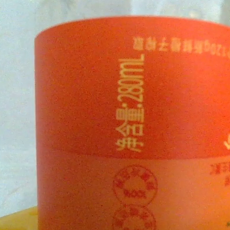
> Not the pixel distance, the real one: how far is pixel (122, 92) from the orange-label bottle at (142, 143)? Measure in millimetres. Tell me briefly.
The Euclidean distance from pixel (122, 92) to the orange-label bottle at (142, 143) measures 10 mm.
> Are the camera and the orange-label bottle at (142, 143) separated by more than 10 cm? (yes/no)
no
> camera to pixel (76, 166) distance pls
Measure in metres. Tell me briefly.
Pixel (76, 166) appears at a camera distance of 0.046 m.
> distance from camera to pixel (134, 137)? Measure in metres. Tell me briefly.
From the lens, pixel (134, 137) is about 0.043 m away.
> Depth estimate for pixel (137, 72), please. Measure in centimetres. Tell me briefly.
Pixel (137, 72) is at a depth of 4.3 cm.
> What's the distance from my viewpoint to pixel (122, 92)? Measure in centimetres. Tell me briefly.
From the viewpoint of this photo, pixel (122, 92) is 4.3 cm away.
